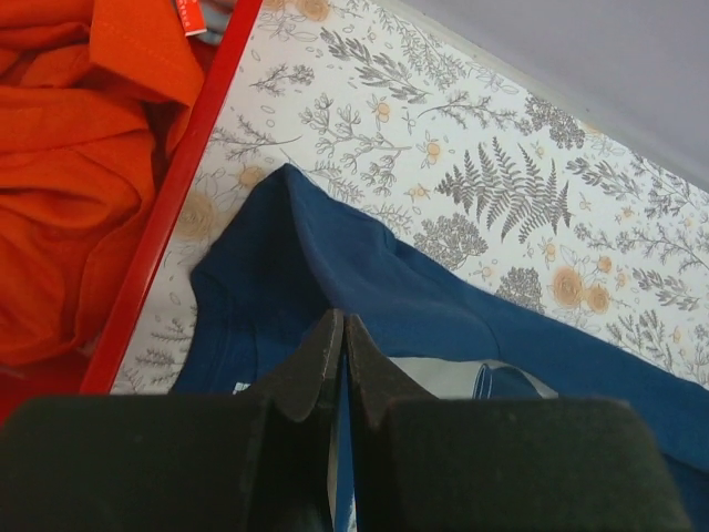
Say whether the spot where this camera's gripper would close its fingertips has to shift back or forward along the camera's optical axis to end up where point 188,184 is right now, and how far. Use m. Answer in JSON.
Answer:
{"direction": "forward", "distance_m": 0.096}

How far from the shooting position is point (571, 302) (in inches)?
16.86

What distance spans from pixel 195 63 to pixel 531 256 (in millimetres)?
333

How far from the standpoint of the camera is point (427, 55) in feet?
1.318

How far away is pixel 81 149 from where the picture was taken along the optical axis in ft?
0.746

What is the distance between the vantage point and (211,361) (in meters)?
0.310

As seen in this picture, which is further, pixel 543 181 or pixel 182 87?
pixel 543 181

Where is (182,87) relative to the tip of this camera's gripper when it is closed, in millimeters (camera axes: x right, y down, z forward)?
(-82, -112, 72)

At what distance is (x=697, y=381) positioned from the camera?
47.7 cm

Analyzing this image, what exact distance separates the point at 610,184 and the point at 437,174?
0.710 feet

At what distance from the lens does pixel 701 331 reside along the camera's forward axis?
1.600ft

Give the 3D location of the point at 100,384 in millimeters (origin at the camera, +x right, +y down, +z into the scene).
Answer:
(-126, 58, 220)

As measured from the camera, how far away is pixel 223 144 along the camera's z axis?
33.1 centimetres

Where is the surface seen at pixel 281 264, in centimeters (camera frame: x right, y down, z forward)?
(-4.8, -0.4, 33.1)

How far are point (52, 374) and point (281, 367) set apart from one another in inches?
9.78

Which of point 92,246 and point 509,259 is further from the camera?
point 509,259

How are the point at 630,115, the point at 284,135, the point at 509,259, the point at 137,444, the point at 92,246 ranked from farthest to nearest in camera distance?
the point at 630,115, the point at 509,259, the point at 284,135, the point at 92,246, the point at 137,444

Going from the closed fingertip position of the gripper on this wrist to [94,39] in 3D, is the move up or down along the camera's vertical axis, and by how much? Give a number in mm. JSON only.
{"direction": "up", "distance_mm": 122}

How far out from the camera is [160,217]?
9.33 inches

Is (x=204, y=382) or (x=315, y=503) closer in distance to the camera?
(x=315, y=503)

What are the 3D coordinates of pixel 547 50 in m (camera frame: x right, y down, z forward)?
(0.199, -0.217, 0.424)

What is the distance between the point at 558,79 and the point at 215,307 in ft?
1.358

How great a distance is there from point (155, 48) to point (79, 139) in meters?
0.063

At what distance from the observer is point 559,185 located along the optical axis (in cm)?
43.9

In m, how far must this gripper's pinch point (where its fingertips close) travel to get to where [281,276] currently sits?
0.187

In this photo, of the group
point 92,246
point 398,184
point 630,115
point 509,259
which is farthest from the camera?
point 630,115

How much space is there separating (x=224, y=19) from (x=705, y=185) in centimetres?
56.6
